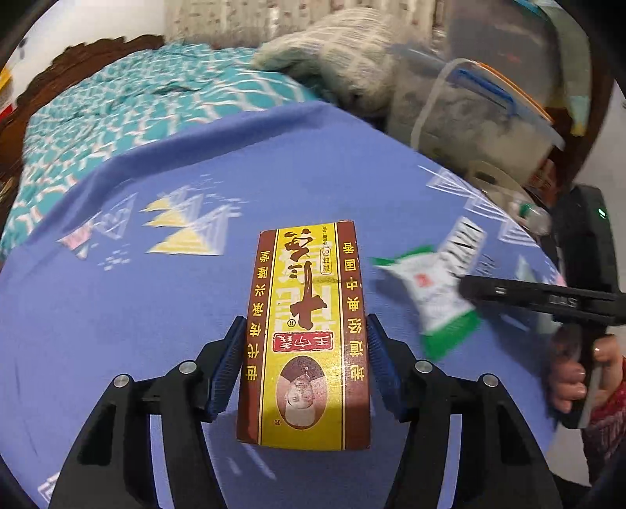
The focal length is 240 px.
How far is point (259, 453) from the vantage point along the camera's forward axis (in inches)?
4.28

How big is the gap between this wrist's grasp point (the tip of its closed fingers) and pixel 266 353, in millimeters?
34

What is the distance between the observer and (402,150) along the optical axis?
1.145 feet

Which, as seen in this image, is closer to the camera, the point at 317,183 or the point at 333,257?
the point at 333,257

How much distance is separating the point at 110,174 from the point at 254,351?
1.105 ft

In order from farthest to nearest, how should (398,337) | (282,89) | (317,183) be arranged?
(282,89) → (317,183) → (398,337)

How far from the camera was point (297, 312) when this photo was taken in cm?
11.2

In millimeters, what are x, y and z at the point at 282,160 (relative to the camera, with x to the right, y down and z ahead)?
(-33, -139, 301)

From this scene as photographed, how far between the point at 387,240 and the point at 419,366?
15.8cm

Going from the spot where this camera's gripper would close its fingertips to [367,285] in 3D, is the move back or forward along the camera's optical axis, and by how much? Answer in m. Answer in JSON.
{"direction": "forward", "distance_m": 0.055}

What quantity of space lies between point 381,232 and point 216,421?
209 millimetres

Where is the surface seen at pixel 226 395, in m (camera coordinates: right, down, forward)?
(-0.031, 0.050, 0.078)

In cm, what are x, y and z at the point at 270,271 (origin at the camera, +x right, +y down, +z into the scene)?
(-1.9, 0.4, 12.7)

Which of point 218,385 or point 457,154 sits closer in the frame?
point 218,385

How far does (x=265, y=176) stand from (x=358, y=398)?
26.0 cm

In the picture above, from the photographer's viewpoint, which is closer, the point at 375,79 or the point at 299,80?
the point at 375,79

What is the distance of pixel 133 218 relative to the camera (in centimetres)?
23.0

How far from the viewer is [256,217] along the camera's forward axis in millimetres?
228

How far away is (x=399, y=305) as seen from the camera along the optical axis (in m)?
0.176

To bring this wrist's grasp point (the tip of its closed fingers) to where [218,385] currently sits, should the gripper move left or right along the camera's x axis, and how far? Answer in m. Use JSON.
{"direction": "left", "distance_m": 0.031}

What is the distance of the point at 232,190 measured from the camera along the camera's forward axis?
0.257 meters

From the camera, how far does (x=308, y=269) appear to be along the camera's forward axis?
0.124m

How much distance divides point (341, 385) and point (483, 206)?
0.326 metres

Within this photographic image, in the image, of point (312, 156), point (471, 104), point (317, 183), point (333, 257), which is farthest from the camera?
point (471, 104)

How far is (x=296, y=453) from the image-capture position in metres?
0.110

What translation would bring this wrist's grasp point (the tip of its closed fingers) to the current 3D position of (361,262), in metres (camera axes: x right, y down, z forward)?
(0.046, -0.035, 0.069)

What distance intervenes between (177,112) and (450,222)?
65.1cm
